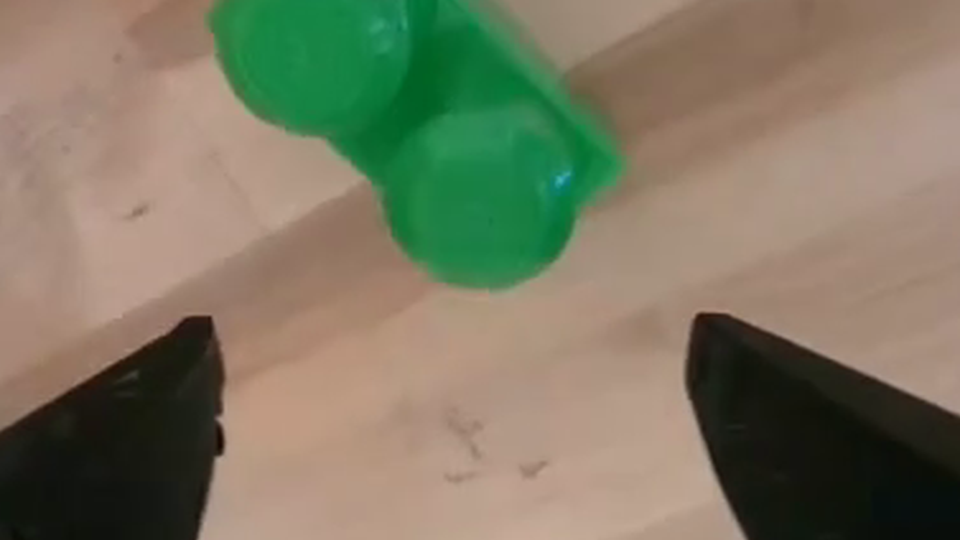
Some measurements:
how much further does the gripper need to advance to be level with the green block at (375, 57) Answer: 2.0 cm
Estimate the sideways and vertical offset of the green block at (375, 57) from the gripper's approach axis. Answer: 1.0 cm left, 3.7 cm up
